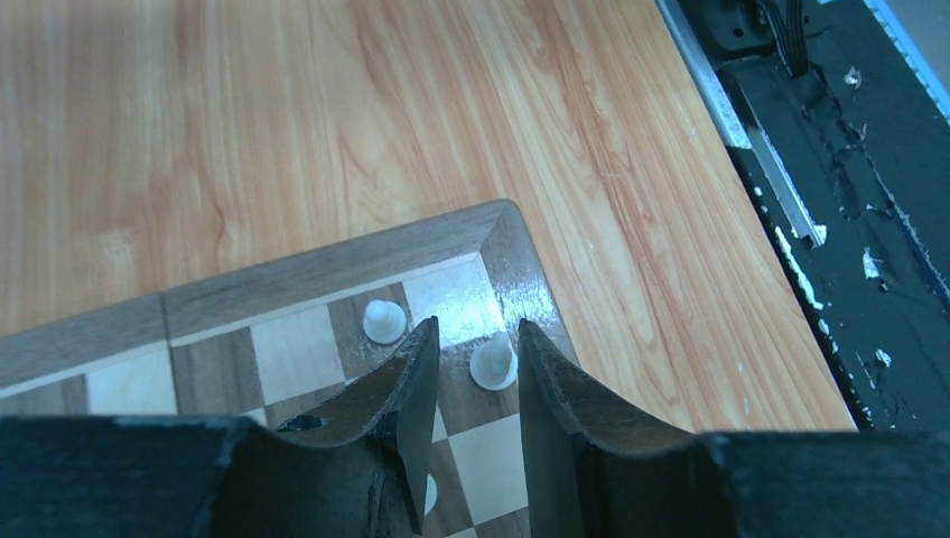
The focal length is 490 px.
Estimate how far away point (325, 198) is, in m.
0.228
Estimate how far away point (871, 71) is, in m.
0.262
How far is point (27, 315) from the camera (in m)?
0.204
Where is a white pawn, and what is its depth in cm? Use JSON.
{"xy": [493, 363], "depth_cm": 18.0}
